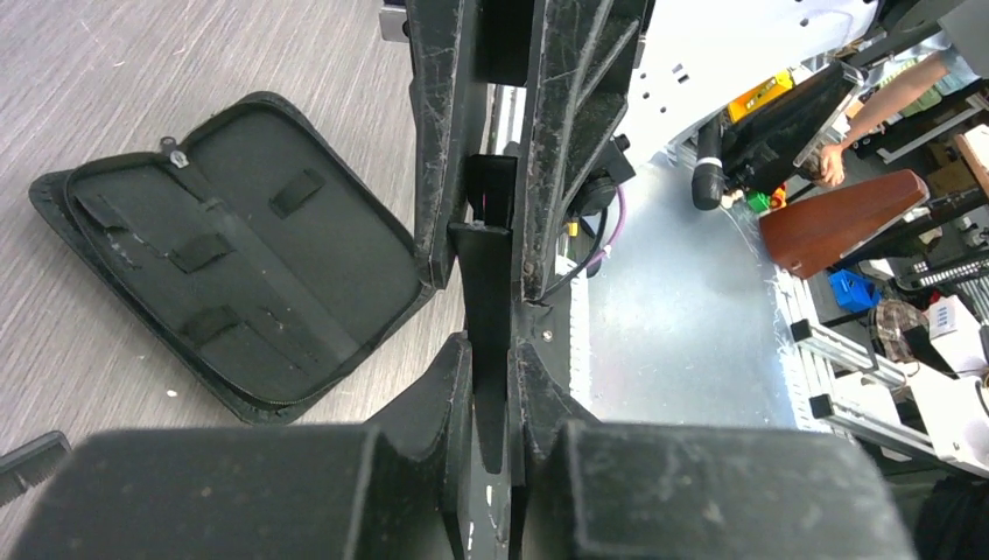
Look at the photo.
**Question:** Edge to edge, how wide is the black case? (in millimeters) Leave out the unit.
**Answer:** 208

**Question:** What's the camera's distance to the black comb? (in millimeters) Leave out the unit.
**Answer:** 263

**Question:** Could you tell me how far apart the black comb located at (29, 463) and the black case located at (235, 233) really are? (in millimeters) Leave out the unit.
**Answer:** 178

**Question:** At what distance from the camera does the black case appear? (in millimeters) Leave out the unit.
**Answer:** 371

